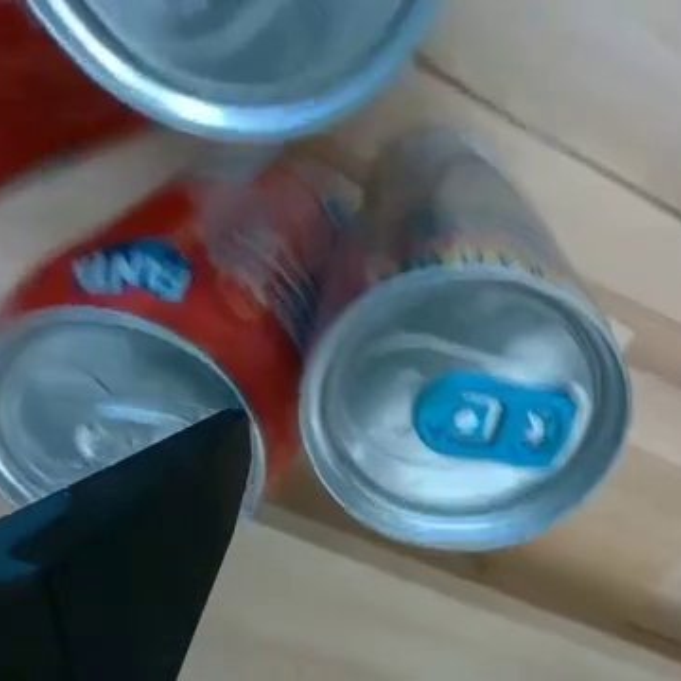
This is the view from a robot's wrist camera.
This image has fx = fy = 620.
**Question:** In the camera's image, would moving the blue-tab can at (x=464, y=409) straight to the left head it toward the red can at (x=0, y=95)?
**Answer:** Yes.

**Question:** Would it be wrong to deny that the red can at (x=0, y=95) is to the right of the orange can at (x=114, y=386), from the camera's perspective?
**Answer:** No.

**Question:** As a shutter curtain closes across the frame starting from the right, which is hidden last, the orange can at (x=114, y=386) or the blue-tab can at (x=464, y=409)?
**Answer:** The orange can.

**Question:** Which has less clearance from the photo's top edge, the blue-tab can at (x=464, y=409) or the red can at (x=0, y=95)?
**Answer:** The red can.

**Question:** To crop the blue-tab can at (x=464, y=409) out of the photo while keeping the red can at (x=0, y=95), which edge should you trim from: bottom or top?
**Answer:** Bottom.

